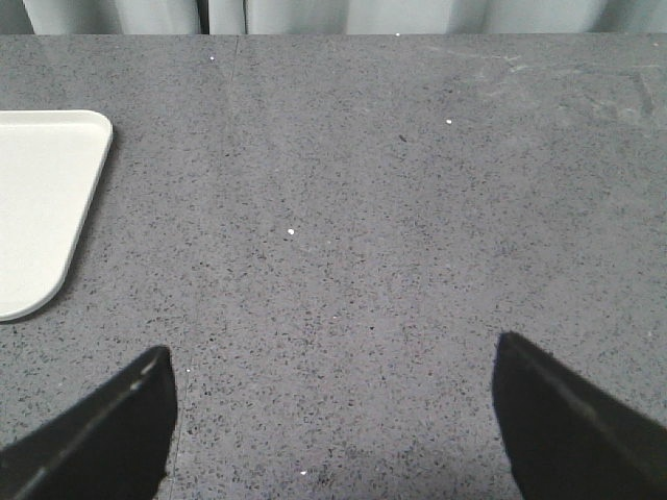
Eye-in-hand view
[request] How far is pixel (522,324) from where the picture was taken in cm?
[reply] 34.9 centimeters
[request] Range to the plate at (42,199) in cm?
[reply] 41.5 centimeters
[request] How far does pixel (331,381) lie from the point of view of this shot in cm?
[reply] 31.9 centimeters
